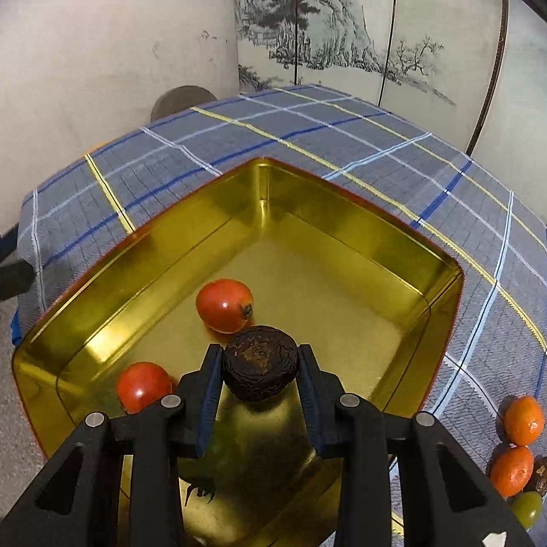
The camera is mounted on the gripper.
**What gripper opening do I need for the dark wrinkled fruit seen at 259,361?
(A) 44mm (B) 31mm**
(B)

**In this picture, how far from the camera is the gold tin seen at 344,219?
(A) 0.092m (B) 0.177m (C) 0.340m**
(B)

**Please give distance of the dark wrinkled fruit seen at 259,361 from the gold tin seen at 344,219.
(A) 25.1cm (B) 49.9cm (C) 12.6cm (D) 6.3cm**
(C)

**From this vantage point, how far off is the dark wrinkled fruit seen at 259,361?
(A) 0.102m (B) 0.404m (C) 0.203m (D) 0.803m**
(A)

